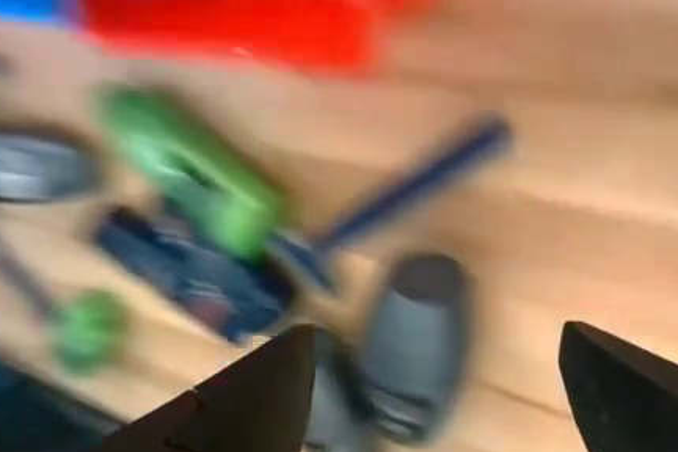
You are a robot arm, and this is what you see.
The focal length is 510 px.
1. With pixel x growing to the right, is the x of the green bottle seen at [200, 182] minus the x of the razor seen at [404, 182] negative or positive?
Negative.
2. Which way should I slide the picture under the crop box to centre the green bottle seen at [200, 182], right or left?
Right.
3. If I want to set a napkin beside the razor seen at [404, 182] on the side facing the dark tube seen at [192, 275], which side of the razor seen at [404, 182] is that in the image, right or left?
Left.
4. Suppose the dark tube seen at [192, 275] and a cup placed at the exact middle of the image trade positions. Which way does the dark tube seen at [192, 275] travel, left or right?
Right.
